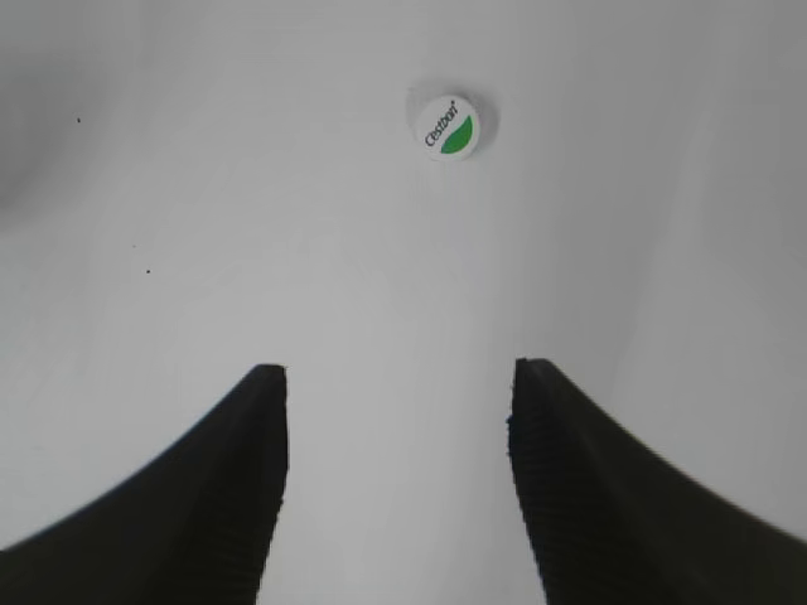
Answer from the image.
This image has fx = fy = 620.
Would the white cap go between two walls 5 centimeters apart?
yes
